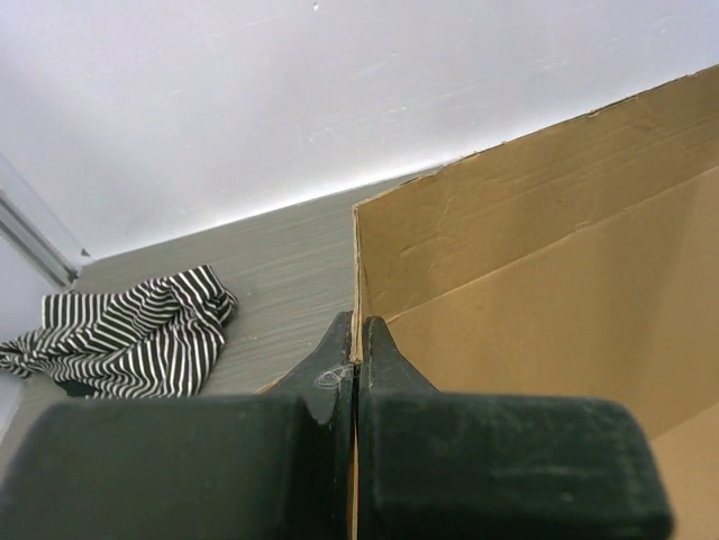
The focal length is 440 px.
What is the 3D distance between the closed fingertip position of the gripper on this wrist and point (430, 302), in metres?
0.04

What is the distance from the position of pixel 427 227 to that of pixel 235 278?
0.44 metres

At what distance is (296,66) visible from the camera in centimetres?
54.0

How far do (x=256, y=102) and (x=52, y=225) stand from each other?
1.168 ft

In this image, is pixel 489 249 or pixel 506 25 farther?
pixel 506 25

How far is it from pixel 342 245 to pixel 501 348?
14.47 inches

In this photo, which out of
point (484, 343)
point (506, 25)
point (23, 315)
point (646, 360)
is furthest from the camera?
point (23, 315)

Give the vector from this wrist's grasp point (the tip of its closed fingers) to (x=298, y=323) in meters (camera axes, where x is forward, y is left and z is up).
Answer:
(0.330, 0.065, -0.039)

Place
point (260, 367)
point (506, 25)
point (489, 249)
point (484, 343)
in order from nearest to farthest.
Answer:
point (489, 249), point (484, 343), point (260, 367), point (506, 25)

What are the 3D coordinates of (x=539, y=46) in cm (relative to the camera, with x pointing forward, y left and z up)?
(56.6, -23.3, 29.3)

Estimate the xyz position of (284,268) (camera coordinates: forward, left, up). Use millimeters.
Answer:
(549, 94, 5)

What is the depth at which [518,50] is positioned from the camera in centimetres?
56.6

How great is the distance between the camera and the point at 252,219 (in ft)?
2.11

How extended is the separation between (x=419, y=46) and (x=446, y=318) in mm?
470

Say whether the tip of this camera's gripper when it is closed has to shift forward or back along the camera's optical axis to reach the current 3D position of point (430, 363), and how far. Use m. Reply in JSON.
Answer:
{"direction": "forward", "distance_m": 0.045}

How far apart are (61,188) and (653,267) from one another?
686 millimetres

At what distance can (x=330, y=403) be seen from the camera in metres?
0.08

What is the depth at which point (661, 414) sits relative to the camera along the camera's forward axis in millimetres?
301

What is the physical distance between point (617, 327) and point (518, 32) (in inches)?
18.17

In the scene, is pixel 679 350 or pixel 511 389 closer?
pixel 511 389

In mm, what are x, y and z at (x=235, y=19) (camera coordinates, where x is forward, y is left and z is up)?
(496, 142, 287)

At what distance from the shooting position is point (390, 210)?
0.15 metres

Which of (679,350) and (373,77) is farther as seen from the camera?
(373,77)

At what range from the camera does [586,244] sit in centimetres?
20.2

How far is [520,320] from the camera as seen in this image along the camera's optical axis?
20.4 centimetres

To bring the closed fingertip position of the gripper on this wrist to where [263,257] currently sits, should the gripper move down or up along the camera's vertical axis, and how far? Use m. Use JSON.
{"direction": "up", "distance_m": 0.037}

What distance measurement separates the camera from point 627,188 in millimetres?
196
